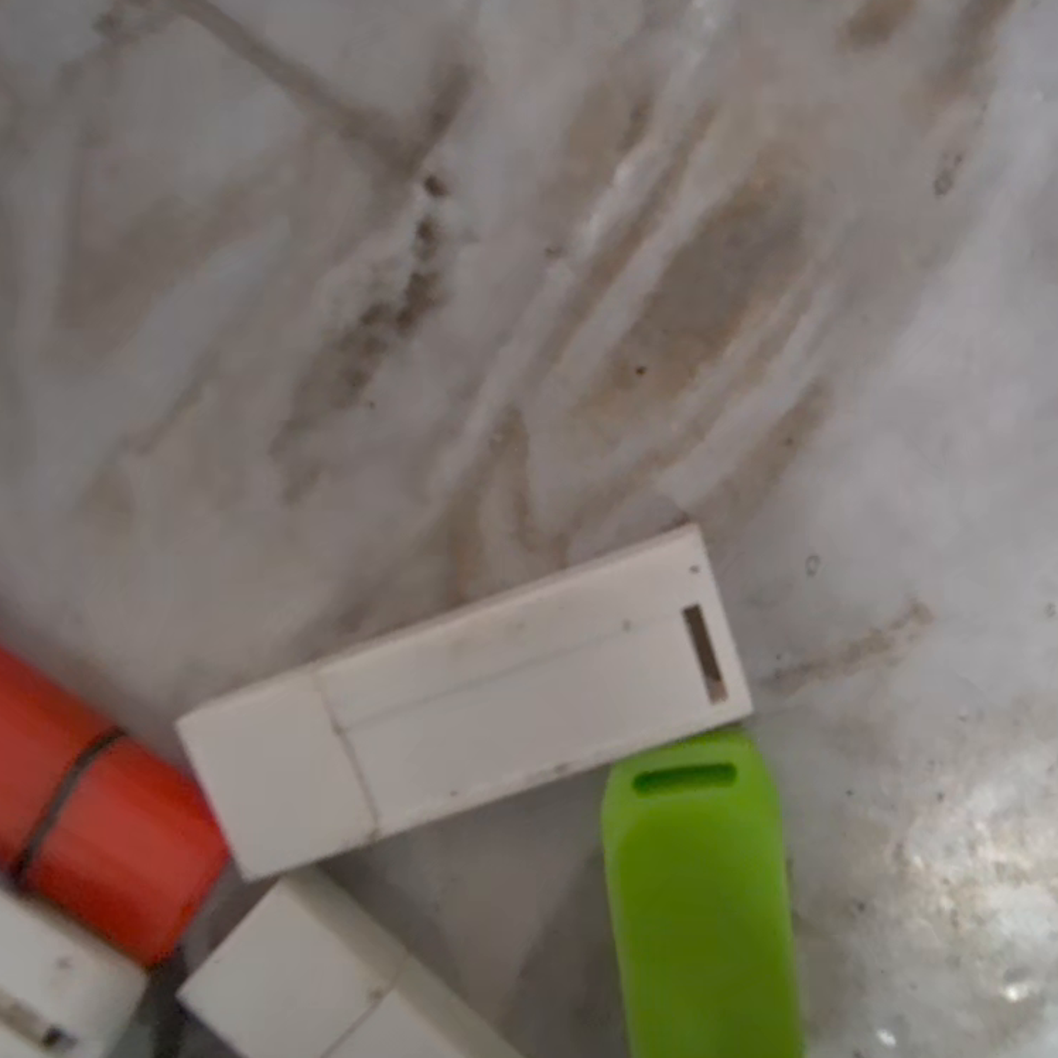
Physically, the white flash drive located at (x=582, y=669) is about 55 millimeters in length.
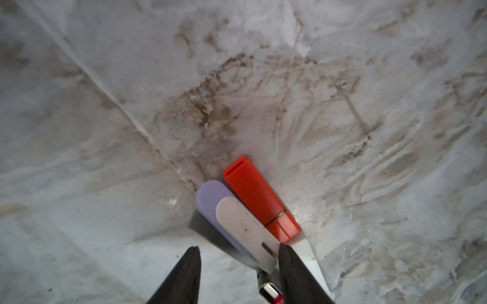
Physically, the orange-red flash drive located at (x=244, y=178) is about 55 millimeters in length.
